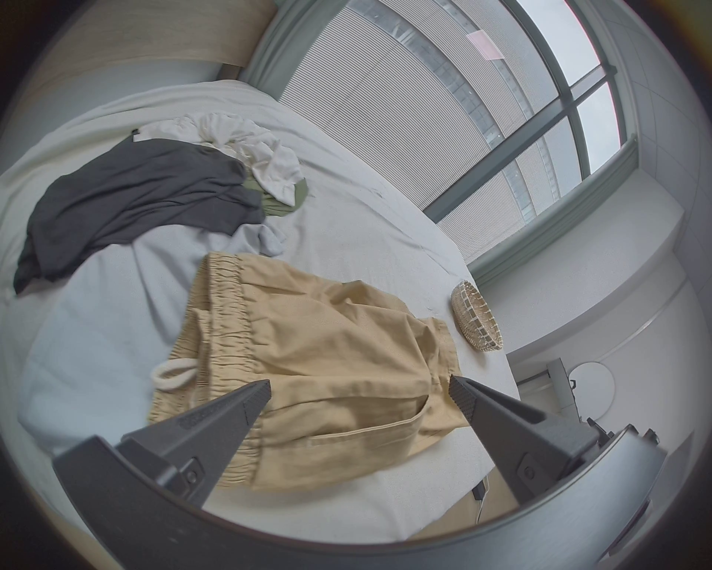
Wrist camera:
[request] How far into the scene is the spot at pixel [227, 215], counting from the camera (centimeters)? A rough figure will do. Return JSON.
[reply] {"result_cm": 21}
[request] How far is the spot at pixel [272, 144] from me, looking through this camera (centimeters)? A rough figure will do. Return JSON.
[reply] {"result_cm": 31}
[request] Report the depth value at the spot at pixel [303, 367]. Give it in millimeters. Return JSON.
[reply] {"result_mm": 133}
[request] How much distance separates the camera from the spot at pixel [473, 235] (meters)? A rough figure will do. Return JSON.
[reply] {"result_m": 1.55}
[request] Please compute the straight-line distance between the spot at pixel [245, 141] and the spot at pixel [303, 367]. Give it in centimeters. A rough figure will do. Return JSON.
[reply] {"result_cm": 38}
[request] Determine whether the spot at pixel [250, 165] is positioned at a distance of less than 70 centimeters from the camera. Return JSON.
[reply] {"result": true}
